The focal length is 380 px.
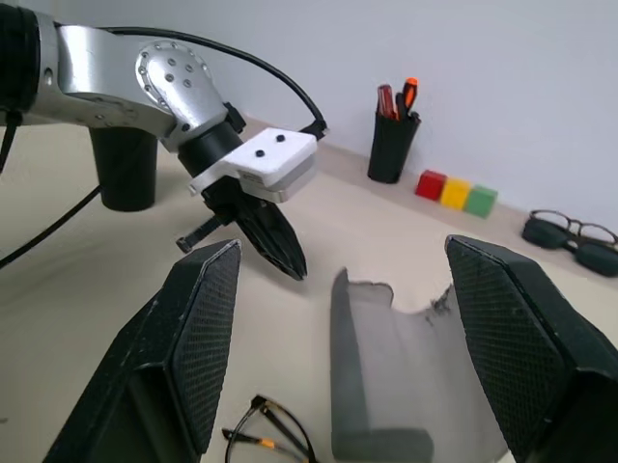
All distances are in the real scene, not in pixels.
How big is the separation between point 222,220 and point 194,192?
0.130ft

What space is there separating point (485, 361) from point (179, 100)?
26.1 centimetres

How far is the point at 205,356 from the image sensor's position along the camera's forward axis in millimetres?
73

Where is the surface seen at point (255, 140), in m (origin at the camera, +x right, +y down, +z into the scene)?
(-0.037, -0.066, 0.276)

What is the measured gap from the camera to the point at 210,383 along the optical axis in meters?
0.075

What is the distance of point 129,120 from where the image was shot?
0.268m

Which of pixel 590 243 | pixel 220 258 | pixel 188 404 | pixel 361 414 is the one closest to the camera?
pixel 188 404

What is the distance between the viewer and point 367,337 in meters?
0.319

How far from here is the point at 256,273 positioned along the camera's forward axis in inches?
14.65

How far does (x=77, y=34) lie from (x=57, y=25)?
0.035 feet

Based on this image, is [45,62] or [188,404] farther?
[45,62]

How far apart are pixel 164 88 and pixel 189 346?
247 mm

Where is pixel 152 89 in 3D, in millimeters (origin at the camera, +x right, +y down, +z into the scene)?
(-107, -99, 263)

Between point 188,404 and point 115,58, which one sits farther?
point 115,58

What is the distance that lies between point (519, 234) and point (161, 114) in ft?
1.779

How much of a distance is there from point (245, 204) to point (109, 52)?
0.450 ft

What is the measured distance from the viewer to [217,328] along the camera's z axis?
8.1 cm

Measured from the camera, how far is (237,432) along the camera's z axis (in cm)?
22.7

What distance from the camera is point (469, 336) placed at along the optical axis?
91 mm

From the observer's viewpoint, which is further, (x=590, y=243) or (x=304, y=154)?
(x=590, y=243)

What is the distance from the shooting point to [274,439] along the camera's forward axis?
0.229m

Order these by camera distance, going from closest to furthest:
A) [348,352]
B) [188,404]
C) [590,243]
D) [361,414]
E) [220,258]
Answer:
[188,404] → [220,258] → [361,414] → [348,352] → [590,243]

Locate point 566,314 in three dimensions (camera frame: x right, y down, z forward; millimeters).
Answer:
(44, 14, 64)
